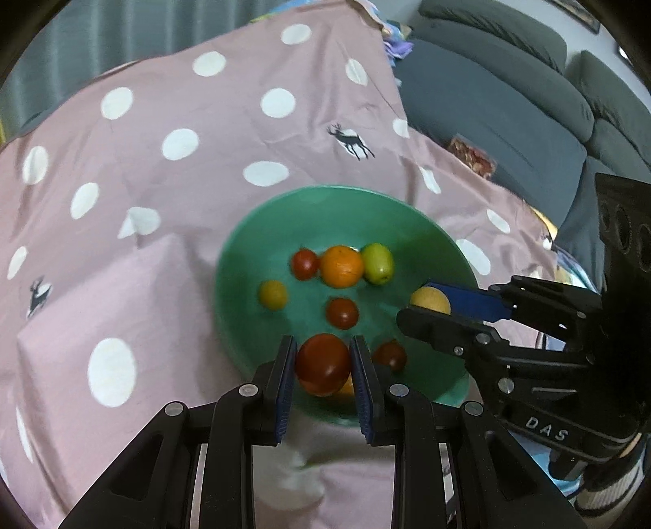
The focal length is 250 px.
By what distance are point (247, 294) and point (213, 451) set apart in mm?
165

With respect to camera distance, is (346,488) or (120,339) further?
(120,339)

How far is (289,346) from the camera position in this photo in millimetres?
108

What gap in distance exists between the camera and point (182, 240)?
22.6 cm

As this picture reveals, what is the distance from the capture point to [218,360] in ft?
0.565

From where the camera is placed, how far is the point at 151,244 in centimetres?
21.7

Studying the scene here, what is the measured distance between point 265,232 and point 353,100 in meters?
0.407

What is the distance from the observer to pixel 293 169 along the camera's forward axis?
1.193 ft

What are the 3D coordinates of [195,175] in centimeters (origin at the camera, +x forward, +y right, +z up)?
(32.6, -19.6, 15.7)

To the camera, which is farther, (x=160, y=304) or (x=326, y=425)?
(x=160, y=304)

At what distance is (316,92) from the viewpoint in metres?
0.400

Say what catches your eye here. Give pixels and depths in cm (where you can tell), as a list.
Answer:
- green fruit (377, 263): 24.4 cm
- tan round fruit (430, 300): 12.9 cm
- grey sofa (509, 94)
- dark red tomato (322, 363): 10.5 cm
- green bowl (252, 244): 20.6 cm
- small yellow fruit (273, 294): 22.1 cm

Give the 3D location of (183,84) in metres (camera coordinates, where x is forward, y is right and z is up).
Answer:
(0.318, -0.270, 0.372)

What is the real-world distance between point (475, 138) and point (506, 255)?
1.035ft

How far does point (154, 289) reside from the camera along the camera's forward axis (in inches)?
8.34

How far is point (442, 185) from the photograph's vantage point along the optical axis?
1.509 feet

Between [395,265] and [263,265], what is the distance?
5.49 inches
